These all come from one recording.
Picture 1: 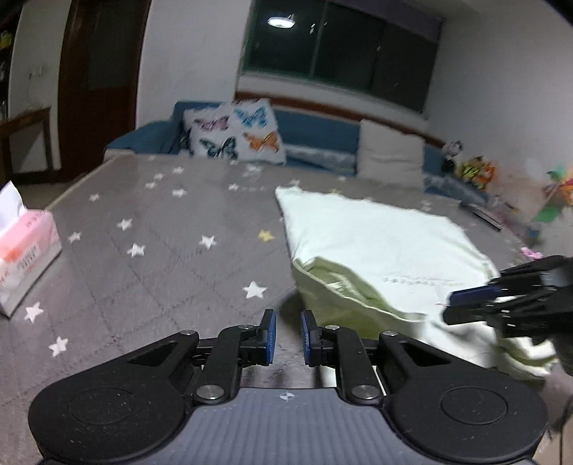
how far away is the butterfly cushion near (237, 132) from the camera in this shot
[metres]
I'd estimate 1.47 metres.
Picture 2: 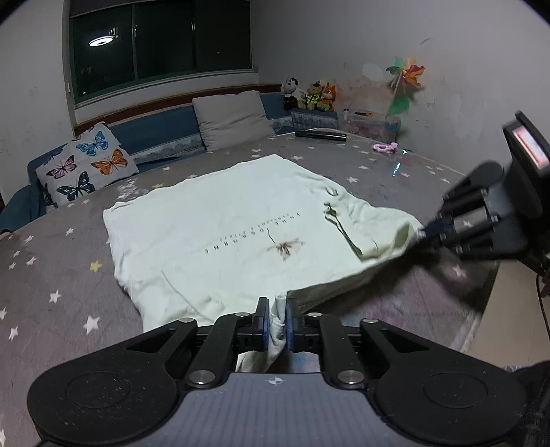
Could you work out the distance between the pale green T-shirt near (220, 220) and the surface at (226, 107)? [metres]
roughly 1.73 metres
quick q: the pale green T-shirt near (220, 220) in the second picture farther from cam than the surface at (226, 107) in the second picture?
No
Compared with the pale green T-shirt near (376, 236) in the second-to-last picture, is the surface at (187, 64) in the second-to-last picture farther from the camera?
Yes
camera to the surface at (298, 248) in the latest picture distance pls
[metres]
About 0.30 metres from the camera.
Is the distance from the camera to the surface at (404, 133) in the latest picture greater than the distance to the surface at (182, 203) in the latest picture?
Yes
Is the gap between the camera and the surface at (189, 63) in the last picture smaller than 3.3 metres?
Yes
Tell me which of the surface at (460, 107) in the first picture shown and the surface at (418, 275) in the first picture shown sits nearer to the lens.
The surface at (418, 275) in the first picture shown, by the look of it.
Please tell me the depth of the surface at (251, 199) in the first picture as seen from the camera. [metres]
Around 0.43 metres.
